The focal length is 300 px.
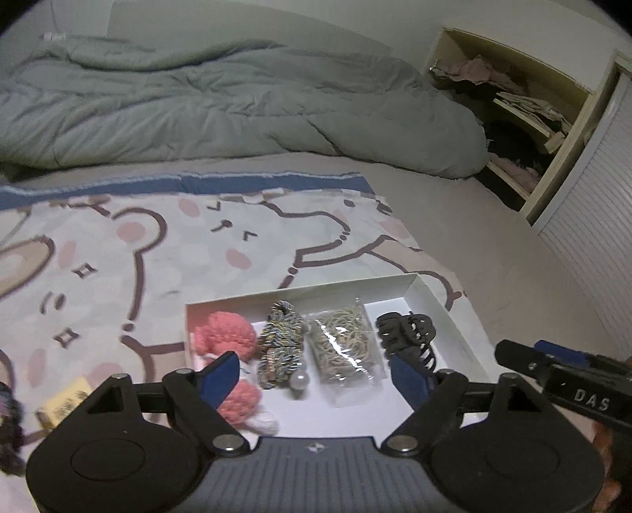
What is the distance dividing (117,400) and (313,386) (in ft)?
0.80

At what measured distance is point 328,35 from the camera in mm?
854

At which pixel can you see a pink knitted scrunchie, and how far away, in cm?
[225, 336], 26.3 cm

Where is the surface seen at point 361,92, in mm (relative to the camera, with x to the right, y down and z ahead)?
(161, -678, 846)

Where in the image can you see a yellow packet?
(67, 403)

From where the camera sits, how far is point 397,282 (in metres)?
0.41

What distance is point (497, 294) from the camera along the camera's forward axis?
0.55 meters

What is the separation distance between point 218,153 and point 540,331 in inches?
32.66

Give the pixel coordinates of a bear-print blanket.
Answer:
(119, 257)

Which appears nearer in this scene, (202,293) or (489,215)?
(202,293)

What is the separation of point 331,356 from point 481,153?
41.81 inches

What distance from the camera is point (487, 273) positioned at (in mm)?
590

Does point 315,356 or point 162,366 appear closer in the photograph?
point 162,366

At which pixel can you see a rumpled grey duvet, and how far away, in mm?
(217, 103), 574 mm

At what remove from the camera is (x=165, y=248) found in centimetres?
36.9

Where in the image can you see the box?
(440, 317)

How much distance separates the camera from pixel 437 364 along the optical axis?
1.198 ft

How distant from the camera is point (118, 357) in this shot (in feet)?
0.83

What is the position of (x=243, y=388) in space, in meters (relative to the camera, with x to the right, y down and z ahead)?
(-0.059, 0.083, 0.229)

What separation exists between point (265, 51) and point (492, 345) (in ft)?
3.39

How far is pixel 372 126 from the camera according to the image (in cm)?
75.2

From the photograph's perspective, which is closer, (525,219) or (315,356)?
(315,356)

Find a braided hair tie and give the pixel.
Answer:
(283, 347)
